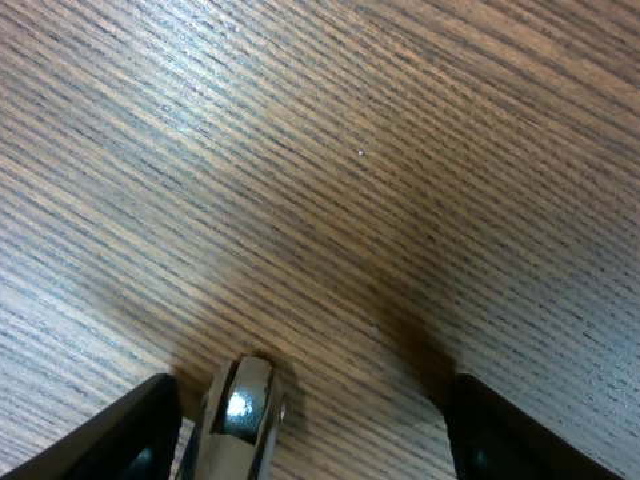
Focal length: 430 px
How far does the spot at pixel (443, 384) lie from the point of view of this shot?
3.9 inches.
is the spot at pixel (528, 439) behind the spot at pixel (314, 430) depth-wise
No.
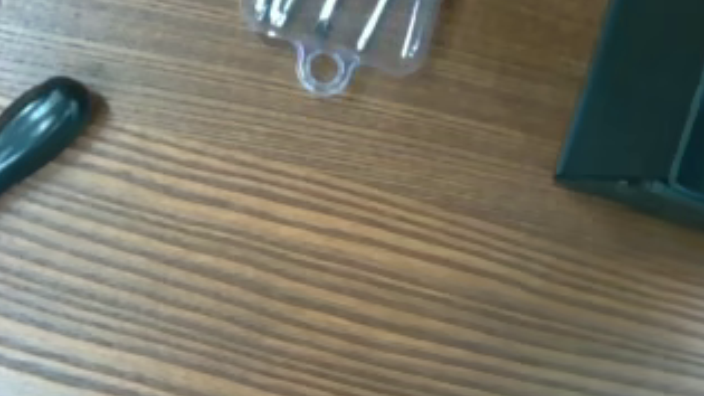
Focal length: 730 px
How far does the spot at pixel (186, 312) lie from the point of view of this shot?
11.3 inches.
